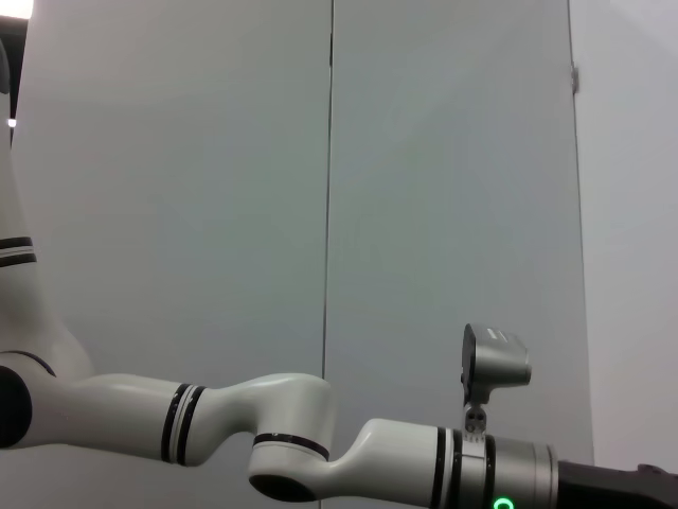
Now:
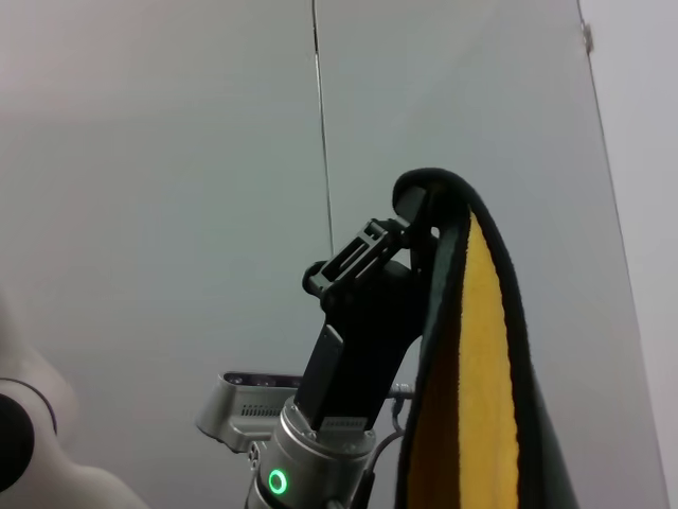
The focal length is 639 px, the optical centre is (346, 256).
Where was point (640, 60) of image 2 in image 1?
[617, 110]
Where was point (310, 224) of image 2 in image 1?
[307, 216]
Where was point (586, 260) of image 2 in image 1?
[544, 279]
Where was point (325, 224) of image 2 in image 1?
[320, 217]
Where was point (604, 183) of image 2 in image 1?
[569, 213]
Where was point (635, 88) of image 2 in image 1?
[608, 134]
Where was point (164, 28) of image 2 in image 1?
[196, 16]
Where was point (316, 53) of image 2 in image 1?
[331, 59]
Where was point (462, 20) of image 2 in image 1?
[466, 47]
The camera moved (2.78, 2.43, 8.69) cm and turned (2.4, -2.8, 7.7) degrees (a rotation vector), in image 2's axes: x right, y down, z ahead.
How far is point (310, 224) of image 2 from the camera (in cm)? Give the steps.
In image 1: (307, 216)
Lens distortion: small
Corrected for the turn = (307, 216) rotated by (-2.4, 2.8, -7.7) degrees = (335, 246)
Parallax in x = 335 - 310 = 25 px
Pixels from centre = 335 - 346 = -11 px
Depth = (focal length * move right - pixels from centre * move ahead) / parallax = (639 * 2.78 - (-11) * 8.69) / 25 = (1776.42 - (-95.59)) / 25 = 1872.01 / 25 = 74.9 cm
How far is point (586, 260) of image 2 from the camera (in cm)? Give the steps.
In image 1: (544, 279)
Lens distortion: small
Corrected for the turn = (544, 279) rotated by (-2.4, 2.8, -7.7) degrees = (582, 277)
Parallax in y = 277 - 260 = 17 px
Pixels from centre = 277 - 256 = 21 px
Depth = (focal length * move down - pixels from centre * move ahead) / parallax = (639 * 2.43 - 21 * 8.69) / 17 = (1552.77 - 182.49) / 17 = 1370.28 / 17 = 80.6 cm
